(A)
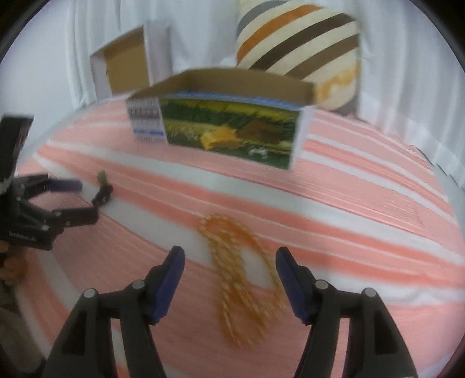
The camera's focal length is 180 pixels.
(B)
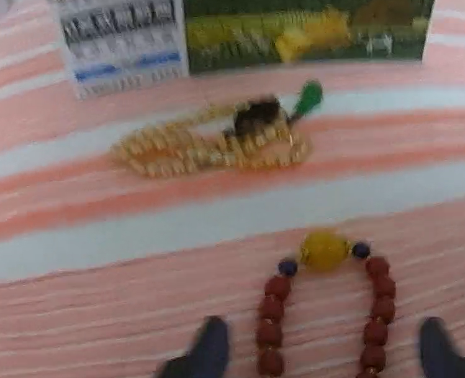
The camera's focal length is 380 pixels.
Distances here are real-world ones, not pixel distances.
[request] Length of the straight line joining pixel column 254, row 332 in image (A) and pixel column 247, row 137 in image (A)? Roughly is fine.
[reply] 0.19 m.
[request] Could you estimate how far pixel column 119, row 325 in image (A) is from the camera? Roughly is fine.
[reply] 0.09 m.
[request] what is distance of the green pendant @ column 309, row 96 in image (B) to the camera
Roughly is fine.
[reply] 0.23 m.
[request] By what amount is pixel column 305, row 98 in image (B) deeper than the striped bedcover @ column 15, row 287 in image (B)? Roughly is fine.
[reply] 0.08 m.
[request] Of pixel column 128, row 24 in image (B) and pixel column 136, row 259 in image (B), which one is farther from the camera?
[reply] Pixel column 128, row 24 in image (B).
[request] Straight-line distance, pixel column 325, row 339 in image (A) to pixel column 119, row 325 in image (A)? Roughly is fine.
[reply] 0.14 m.
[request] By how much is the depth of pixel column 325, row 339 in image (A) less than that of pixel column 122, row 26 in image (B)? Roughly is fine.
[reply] 0.19 m.
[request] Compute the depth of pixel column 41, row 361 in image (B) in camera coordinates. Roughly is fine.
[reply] 0.13 m.
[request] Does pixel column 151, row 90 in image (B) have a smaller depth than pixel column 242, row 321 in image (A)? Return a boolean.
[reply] False
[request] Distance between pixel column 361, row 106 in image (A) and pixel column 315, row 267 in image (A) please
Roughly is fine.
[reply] 0.53 m.
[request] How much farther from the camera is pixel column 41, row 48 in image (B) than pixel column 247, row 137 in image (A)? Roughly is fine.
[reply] 0.16 m.
